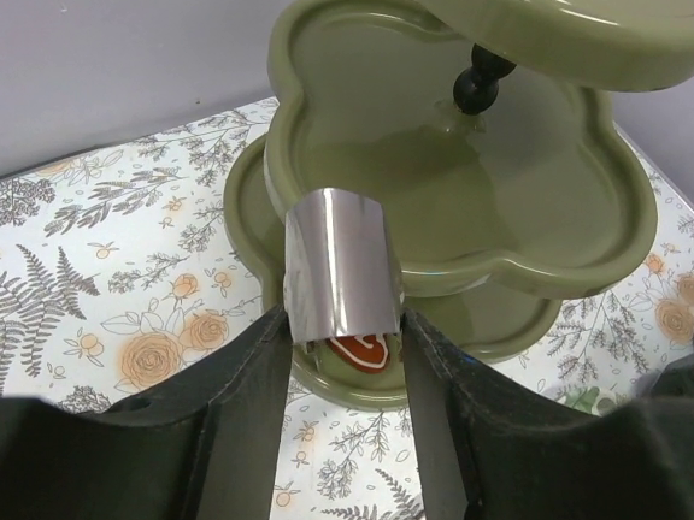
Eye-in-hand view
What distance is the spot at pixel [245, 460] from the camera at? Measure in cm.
About 8.6 centimeters.
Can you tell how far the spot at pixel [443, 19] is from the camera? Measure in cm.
About 12.9 centimeters.
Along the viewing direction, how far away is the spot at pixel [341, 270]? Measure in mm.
About 137 millimeters.
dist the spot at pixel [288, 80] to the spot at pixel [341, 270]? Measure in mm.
About 152 millimeters.
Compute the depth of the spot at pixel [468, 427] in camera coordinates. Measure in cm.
About 6.7 centimeters.
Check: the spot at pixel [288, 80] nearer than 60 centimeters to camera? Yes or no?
Yes.
